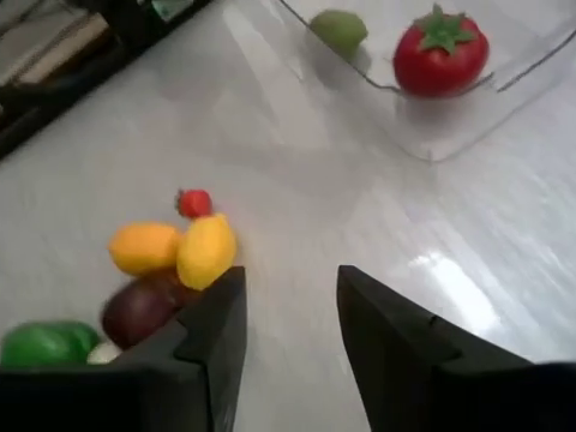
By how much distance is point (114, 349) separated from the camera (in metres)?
0.326

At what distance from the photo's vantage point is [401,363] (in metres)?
0.070

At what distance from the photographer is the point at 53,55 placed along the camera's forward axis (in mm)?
550

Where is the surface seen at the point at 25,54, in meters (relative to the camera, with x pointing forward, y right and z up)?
(0.573, -0.413, 0.255)

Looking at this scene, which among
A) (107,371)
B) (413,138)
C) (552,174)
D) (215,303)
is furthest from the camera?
(413,138)

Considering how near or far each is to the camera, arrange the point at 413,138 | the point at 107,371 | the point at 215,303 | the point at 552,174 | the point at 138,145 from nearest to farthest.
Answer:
1. the point at 107,371
2. the point at 215,303
3. the point at 552,174
4. the point at 413,138
5. the point at 138,145

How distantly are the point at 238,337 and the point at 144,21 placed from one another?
1.674 feet

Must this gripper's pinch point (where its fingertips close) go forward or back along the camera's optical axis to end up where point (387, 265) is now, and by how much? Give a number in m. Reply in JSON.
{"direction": "forward", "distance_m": 0.217}

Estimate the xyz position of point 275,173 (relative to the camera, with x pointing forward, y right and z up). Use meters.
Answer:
(0.387, -0.013, 0.042)

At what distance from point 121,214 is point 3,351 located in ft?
0.571

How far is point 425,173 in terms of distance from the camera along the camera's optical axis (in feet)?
1.128

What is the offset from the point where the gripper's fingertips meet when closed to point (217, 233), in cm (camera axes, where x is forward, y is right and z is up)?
(22.7, -6.3, 0.4)

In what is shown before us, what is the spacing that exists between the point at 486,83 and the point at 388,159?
0.351ft

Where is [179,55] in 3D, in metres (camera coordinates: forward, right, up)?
(0.489, -0.141, 0.206)

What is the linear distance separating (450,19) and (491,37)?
3.44 inches

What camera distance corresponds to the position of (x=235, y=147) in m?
0.413

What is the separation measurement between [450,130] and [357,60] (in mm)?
123

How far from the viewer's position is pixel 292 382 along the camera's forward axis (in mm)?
315

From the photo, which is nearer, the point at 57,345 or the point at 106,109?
the point at 57,345

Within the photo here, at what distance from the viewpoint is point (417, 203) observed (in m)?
0.337

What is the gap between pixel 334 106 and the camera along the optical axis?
39.4cm

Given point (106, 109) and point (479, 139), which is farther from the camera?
point (106, 109)

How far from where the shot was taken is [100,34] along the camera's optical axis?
0.523 metres

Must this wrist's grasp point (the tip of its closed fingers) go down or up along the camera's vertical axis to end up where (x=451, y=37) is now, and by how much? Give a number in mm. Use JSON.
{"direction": "up", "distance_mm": 153}

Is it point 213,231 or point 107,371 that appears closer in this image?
point 107,371

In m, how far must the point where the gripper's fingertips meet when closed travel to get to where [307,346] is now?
0.230

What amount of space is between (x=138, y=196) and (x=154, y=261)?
0.379 ft
